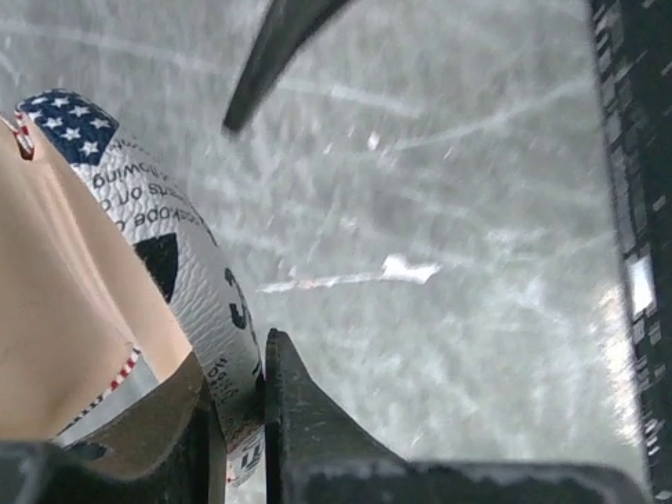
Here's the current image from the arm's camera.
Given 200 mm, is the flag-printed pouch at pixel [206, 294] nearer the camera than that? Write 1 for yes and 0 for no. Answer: 1
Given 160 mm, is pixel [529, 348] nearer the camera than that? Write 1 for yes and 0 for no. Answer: 0
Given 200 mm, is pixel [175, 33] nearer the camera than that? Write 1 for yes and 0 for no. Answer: 0
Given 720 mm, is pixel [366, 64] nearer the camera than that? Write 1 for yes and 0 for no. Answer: 1
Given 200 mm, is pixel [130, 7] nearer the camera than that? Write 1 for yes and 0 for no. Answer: 0
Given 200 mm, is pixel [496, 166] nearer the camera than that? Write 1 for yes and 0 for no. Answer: 0
